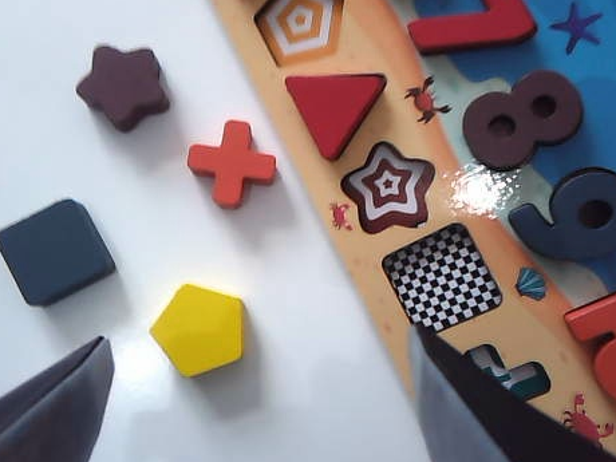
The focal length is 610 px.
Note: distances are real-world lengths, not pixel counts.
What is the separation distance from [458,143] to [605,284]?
7.6cm

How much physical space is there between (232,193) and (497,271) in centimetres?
10.6

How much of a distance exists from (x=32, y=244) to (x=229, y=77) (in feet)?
0.339

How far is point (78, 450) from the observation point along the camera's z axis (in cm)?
9.8

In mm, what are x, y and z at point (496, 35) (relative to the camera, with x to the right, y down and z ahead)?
(72, -75, 237)

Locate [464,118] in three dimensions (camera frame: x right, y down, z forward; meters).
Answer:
(0.060, -0.043, 0.235)

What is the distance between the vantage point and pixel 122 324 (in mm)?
238

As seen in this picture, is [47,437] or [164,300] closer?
[47,437]

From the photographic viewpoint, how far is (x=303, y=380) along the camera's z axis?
23.7 centimetres

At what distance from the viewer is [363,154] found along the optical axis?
24.1 centimetres

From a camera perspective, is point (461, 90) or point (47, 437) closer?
point (47, 437)

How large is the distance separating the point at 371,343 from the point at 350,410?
2.7 cm

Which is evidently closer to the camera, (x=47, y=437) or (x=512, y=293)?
(x=47, y=437)

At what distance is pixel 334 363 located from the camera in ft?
0.782

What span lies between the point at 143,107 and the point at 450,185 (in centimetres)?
12.5

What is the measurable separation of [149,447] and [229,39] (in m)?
0.168

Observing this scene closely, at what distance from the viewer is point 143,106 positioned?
0.242 metres

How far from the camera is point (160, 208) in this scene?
0.808 feet

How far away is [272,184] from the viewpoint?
0.807 ft

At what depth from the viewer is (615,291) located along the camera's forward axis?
230mm

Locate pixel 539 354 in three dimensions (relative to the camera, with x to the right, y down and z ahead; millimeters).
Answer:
(87, 46, 231)
